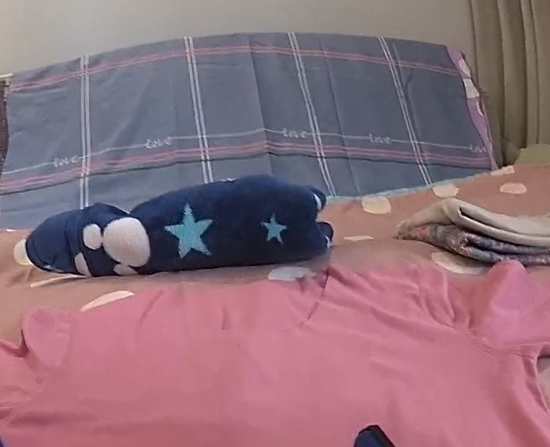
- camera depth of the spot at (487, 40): 148.1 centimeters
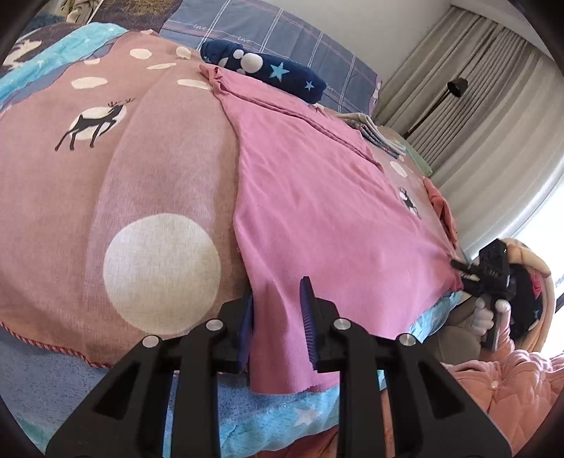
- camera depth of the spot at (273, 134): 26.3 centimeters
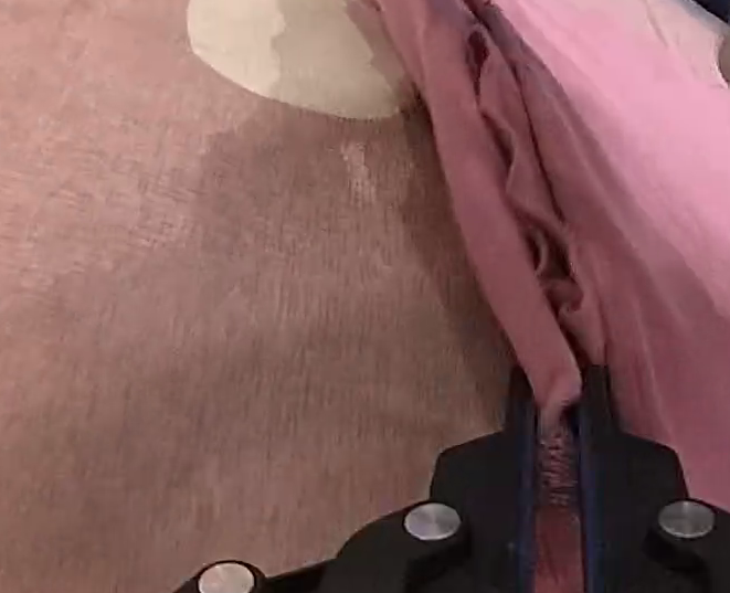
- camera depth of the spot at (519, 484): 9.2 centimeters
